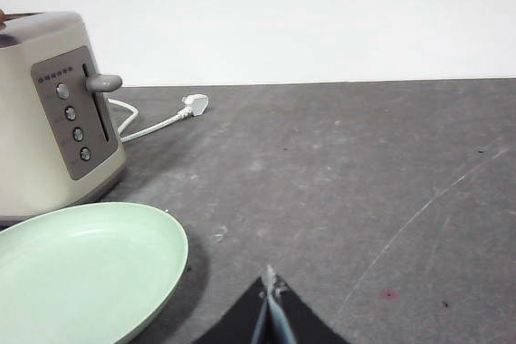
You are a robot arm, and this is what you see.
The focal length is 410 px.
A puck slides from the plate at (72, 281) horizontally toward the right border of the image. Will it go over the image's central vertical line?
A) no B) yes
Answer:
B
If you ran np.flipud on the photo, which side would the toaster appear on, right or left?
A) right B) left
Answer:
B
